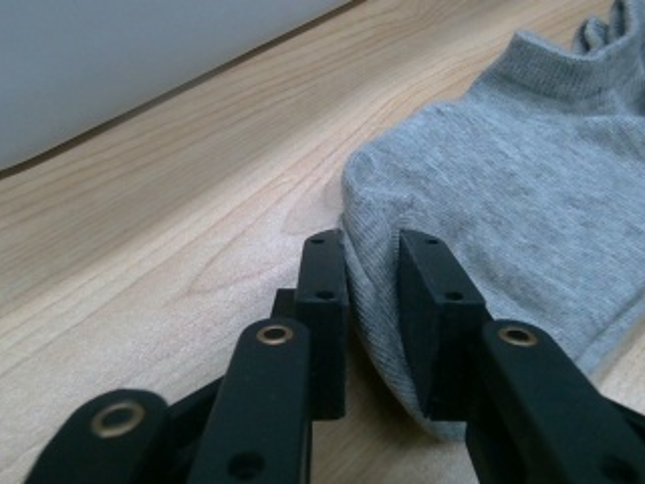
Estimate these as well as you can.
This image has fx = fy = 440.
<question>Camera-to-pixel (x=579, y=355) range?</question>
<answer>92 millimetres.</answer>
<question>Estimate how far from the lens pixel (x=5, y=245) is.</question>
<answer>119 millimetres.</answer>
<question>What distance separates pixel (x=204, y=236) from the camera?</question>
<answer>124 millimetres.</answer>
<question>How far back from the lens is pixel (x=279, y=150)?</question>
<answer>143 millimetres.</answer>
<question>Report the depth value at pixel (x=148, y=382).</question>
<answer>102 millimetres.</answer>
